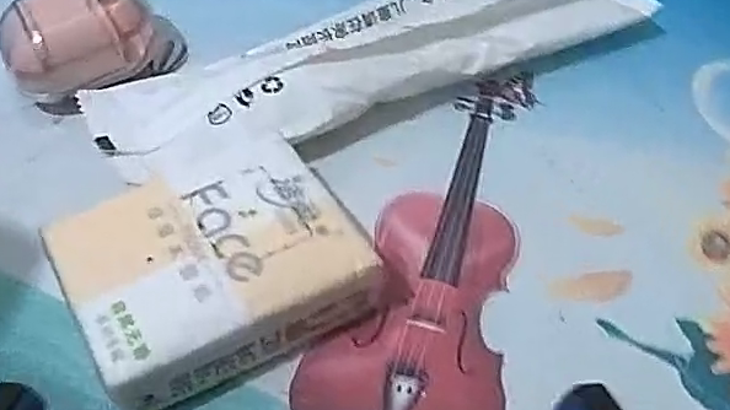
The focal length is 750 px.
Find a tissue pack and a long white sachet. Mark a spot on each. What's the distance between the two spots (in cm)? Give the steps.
Tissue pack: pixel (210, 278), depth ≈ 15.1 cm
Long white sachet: pixel (371, 69), depth ≈ 20.4 cm
Offset across the image ≈ 6.3 cm
Depth offset = 20.4 - 15.1 = 5.3 cm
Straight-line distance = sqrt(offset across the image^2 + depth offset^2) = sqrt(6.3^2 + 5.3^2) = 8.2 cm
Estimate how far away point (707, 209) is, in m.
0.185
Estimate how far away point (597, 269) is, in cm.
17.5
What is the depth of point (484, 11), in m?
0.222
